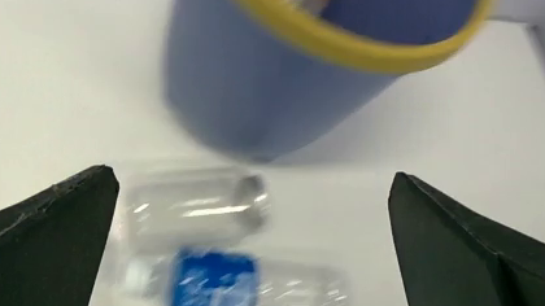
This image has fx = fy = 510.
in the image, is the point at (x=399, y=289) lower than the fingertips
yes
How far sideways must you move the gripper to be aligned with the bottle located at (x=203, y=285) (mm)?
52 mm left
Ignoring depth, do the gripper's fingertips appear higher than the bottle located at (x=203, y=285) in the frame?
yes
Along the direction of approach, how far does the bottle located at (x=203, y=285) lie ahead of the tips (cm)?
8.2 cm
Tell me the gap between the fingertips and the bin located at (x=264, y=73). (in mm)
227 mm
